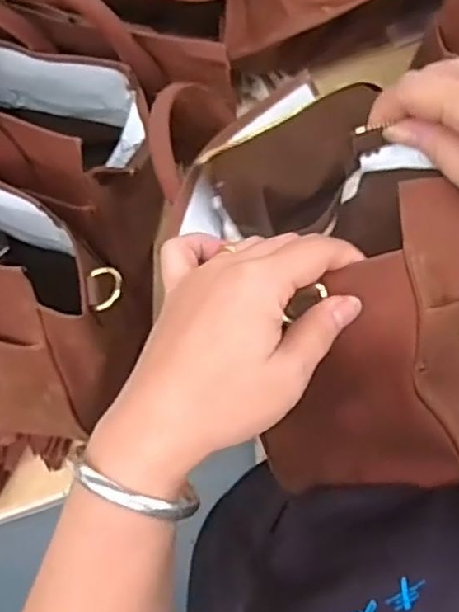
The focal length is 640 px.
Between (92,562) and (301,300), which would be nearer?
(92,562)

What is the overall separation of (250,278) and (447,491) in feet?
0.56

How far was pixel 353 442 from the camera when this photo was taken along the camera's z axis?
0.37 m

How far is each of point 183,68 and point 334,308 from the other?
8.99 inches

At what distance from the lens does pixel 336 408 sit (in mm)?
355

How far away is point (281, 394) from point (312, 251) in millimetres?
65

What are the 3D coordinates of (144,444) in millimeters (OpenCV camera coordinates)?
(-33, 55, 266)

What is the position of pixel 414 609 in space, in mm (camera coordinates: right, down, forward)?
(67, 108, 230)

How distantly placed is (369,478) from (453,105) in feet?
0.75

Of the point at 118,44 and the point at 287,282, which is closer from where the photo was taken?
the point at 287,282

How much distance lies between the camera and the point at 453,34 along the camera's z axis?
0.46 meters

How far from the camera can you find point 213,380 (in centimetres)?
26.5

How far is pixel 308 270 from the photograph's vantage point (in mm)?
282

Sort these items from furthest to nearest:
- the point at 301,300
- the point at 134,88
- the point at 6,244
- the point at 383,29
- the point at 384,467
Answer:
the point at 383,29
the point at 6,244
the point at 134,88
the point at 384,467
the point at 301,300

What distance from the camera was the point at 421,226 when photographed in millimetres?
298

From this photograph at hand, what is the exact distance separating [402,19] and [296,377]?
492mm

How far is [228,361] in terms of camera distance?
26.5 centimetres

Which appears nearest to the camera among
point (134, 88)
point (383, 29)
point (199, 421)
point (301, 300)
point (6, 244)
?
point (199, 421)

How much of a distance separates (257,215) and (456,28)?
0.748ft

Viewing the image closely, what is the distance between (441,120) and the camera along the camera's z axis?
26.7 centimetres

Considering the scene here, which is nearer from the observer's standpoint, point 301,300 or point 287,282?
point 287,282

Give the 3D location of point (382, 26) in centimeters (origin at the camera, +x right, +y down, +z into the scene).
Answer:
(15.9, -28.9, 62.5)

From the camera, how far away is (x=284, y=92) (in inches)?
18.24
